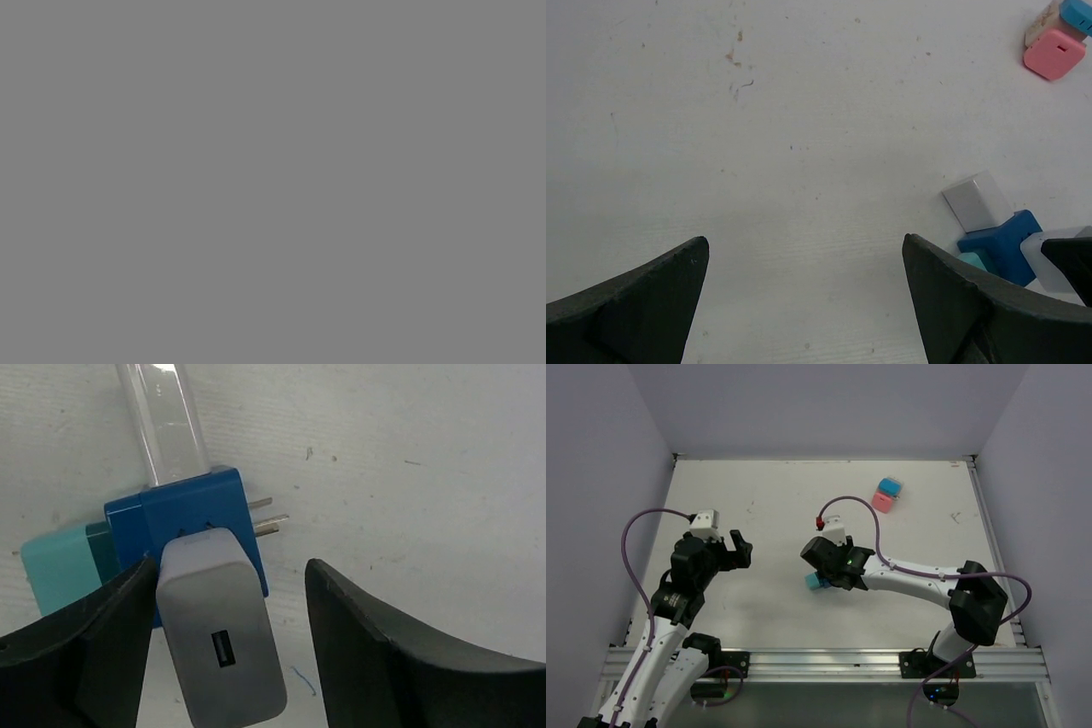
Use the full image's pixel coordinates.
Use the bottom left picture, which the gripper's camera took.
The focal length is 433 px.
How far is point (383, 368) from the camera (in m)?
0.24
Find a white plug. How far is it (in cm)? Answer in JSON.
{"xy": [220, 656], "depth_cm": 11.8}
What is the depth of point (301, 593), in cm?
25.1
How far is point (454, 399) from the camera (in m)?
0.25
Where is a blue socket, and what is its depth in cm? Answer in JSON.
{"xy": [187, 512], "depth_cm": 17.4}
